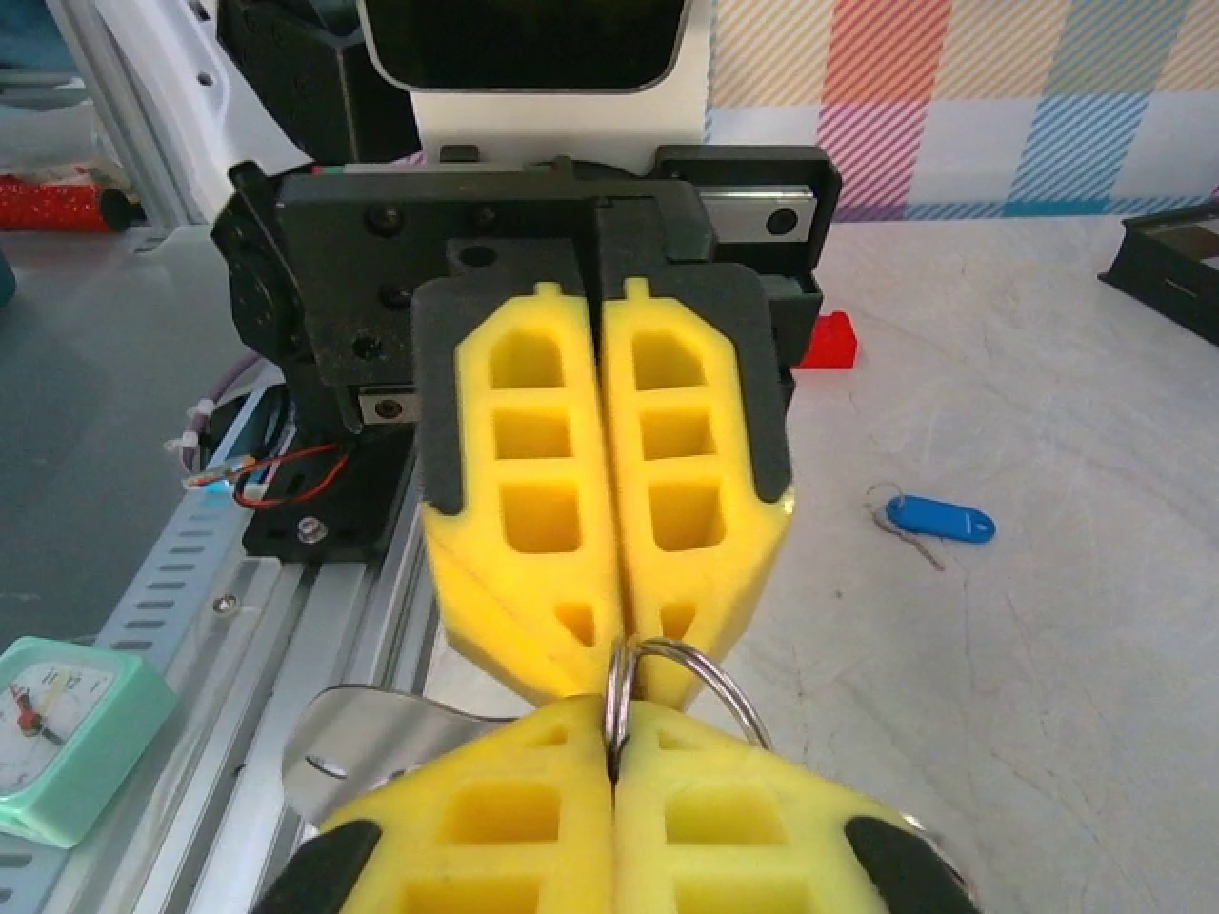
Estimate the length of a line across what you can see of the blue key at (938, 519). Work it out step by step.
True span ~ 4.9 cm
Endpoints: (886, 508), (994, 532)
Apparent span = sqrt((994 - 886)**2 + (532 - 508)**2) = 111 px
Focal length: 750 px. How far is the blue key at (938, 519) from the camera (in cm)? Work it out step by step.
Depth = focal length * true span / apparent span = 750 * 4.9 / 111 = 33.1 cm
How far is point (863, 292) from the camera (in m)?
0.520
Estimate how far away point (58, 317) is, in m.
0.544
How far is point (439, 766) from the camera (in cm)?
7.3
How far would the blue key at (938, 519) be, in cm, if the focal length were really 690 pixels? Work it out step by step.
Depth = focal length * true span / apparent span = 690 * 4.9 / 111 = 30.5 cm
